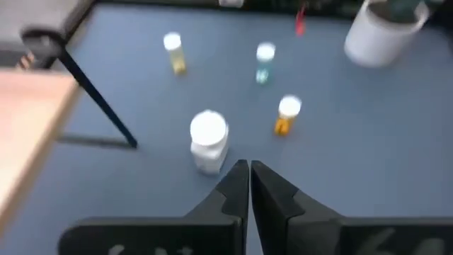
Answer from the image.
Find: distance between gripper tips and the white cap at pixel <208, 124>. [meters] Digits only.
0.148
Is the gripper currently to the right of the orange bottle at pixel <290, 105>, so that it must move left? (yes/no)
no
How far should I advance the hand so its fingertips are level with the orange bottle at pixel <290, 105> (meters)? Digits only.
0.188
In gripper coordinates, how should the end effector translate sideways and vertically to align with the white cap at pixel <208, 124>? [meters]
left by 0.033, then down by 0.025
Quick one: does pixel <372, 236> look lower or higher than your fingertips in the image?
lower
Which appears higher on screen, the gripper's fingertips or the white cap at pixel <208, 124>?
the white cap at pixel <208, 124>
